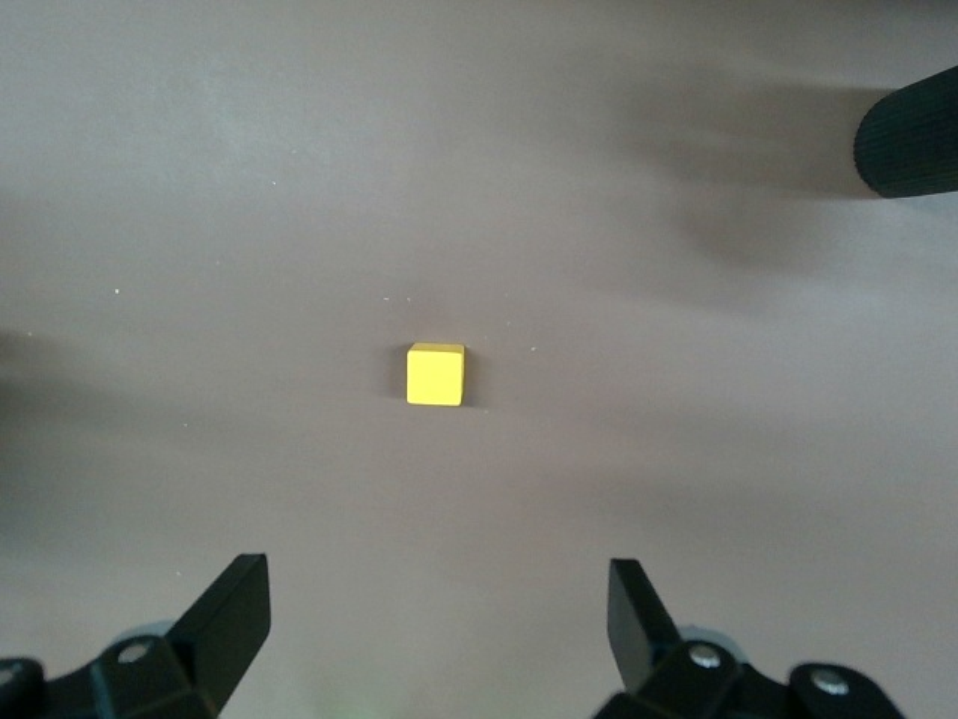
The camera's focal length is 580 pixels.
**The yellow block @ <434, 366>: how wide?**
Probably around 5 centimetres.

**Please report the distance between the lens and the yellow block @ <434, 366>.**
It's about 52 centimetres away.

